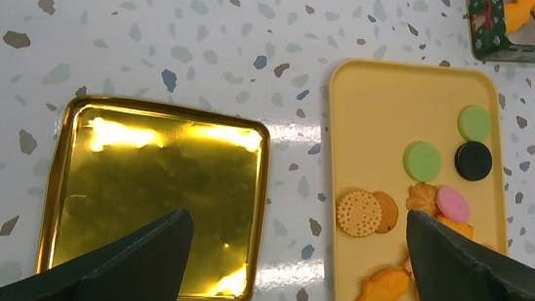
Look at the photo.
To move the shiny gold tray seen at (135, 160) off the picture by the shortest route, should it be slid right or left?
left
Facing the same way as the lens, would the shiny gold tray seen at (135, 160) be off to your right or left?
left
